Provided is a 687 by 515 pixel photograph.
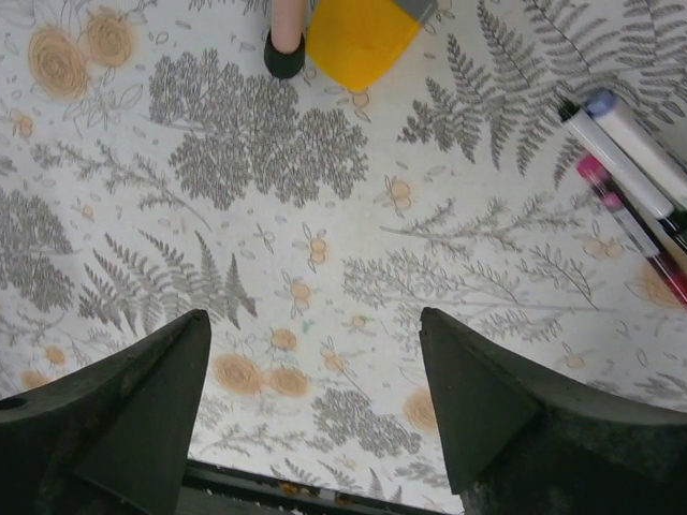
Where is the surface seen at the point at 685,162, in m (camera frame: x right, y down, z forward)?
(0.159, -0.044, 0.224)

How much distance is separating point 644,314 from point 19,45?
39.0 cm

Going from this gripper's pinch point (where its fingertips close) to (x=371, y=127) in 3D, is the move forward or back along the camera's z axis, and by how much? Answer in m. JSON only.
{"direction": "forward", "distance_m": 0.096}

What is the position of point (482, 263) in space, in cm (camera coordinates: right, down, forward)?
(7.8, 0.3, 26.8)

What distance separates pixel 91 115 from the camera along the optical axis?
0.274 m

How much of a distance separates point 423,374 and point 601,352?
4.19 inches

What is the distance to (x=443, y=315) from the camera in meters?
0.134

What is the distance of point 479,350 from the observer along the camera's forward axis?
10.6 cm

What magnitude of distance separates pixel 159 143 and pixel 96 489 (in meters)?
0.240

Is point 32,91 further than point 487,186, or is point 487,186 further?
point 32,91

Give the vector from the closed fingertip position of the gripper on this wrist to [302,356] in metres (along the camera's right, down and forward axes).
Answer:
(-0.020, 0.051, 0.179)

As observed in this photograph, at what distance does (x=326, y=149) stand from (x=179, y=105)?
0.089 meters

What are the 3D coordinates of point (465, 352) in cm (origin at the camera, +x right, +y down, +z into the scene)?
(2.7, 2.1, 10.5)

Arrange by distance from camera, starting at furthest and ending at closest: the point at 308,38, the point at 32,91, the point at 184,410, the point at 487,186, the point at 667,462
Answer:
the point at 32,91
the point at 487,186
the point at 308,38
the point at 184,410
the point at 667,462

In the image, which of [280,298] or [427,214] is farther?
[280,298]

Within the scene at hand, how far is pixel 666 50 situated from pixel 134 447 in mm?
248

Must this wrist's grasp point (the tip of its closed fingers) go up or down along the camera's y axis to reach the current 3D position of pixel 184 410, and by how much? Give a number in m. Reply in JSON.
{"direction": "down", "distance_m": 0.019}

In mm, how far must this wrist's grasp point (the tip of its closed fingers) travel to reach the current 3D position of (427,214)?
133

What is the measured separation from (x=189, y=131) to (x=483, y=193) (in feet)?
0.555

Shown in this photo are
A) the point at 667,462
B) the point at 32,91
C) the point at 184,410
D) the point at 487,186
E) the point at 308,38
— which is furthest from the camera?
the point at 32,91

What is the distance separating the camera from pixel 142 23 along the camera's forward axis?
242mm

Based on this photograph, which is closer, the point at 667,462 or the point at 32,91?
the point at 667,462

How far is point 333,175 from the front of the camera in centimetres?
26.2

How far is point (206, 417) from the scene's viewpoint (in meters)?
0.382

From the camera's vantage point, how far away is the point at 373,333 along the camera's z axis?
30.6 centimetres

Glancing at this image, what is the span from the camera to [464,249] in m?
0.266

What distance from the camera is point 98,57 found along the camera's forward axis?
256 millimetres
